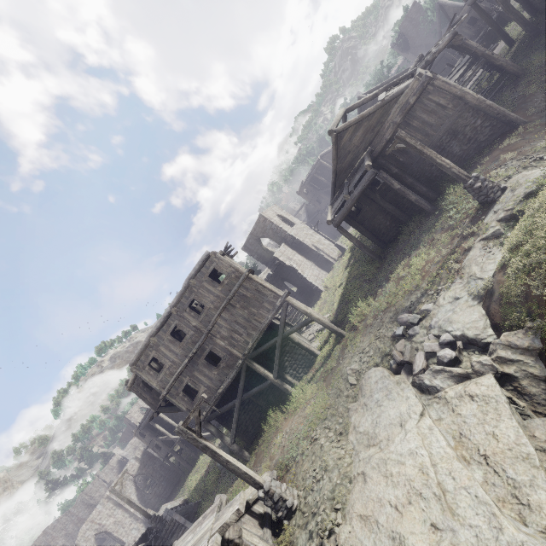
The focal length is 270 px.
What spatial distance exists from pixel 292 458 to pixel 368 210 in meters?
16.2

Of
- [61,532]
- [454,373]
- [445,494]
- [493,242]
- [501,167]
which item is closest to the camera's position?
[445,494]

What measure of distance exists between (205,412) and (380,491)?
1266 cm

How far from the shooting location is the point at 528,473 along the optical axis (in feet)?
16.6

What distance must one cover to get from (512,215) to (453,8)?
40281 mm

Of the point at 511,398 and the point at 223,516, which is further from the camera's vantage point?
the point at 511,398

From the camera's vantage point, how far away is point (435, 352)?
30.5 ft

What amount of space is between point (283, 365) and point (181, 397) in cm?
697

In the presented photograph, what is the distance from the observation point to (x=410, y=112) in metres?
15.9

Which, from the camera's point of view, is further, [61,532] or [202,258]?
[61,532]

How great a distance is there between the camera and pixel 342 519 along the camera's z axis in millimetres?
7172

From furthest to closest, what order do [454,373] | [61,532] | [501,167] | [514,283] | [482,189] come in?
[61,532], [501,167], [482,189], [454,373], [514,283]

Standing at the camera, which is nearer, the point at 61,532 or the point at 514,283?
the point at 514,283

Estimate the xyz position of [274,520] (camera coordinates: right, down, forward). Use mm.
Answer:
(45, 8802, 9695)

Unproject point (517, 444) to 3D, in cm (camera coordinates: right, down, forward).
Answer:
(496, 349, 554)

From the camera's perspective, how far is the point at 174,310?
1755cm

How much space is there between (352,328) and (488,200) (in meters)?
9.26

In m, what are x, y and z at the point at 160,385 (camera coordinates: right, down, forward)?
(-7.07, 7.07, 17.20)

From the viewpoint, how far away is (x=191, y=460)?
39.9 m

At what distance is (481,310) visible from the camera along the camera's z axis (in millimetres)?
8891

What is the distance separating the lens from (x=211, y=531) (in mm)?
5203

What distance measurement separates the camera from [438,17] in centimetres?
3431

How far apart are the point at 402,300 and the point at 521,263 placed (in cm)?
560
